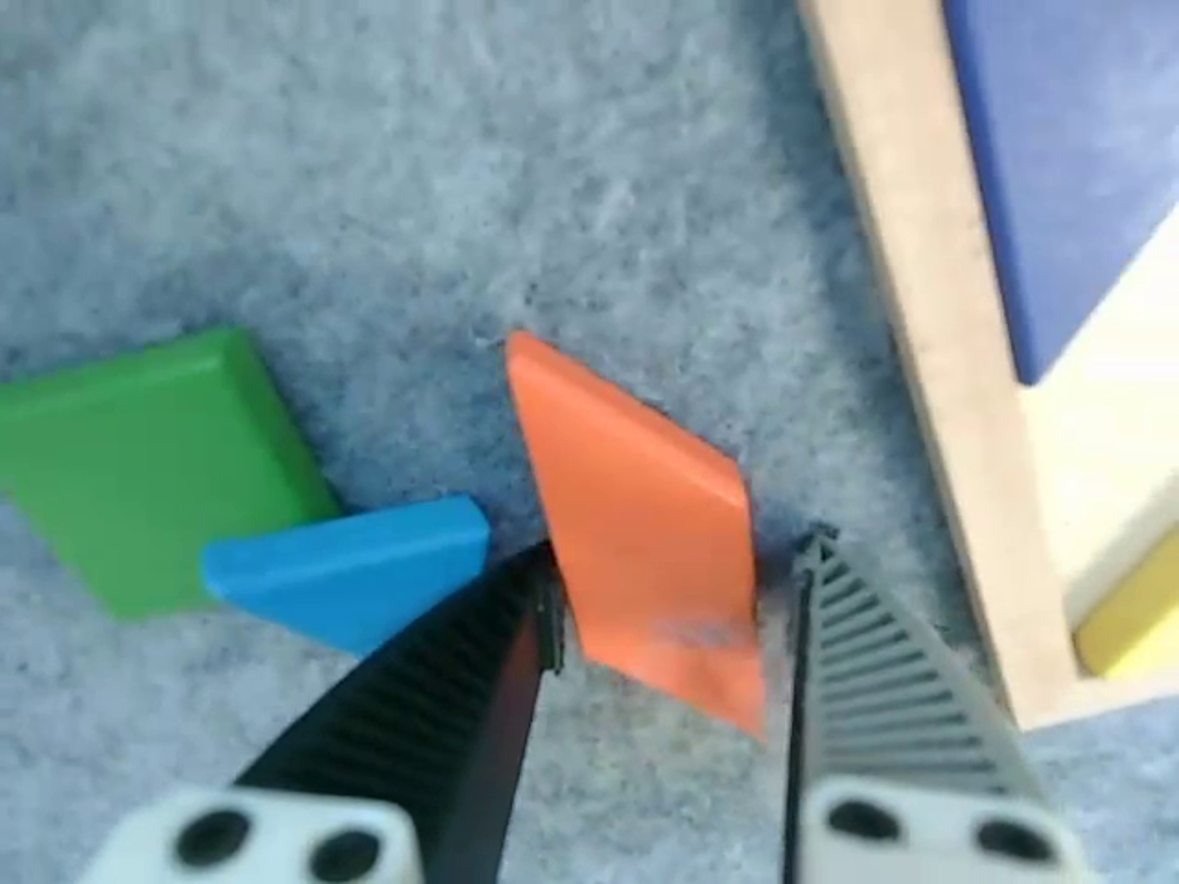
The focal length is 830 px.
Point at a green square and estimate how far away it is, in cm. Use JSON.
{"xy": [157, 452], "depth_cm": 9.8}
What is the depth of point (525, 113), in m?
0.087
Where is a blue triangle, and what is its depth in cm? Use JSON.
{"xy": [350, 581], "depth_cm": 10.4}
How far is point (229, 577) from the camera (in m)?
0.098
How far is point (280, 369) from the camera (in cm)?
10.3
